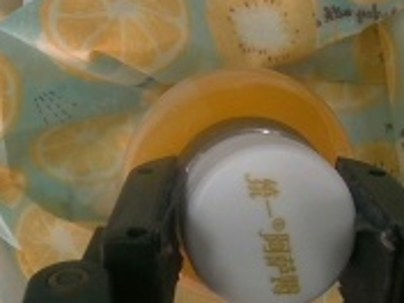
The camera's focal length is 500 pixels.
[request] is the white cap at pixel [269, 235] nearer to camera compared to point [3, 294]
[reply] yes
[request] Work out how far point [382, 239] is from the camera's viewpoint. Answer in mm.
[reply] It's 79 millimetres away.
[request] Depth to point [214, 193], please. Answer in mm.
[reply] The depth is 87 millimetres.
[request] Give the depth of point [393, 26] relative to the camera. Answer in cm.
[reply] Close to 20.1 centimetres.
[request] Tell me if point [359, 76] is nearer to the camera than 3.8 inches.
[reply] no
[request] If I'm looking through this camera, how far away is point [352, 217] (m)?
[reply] 0.089 metres.
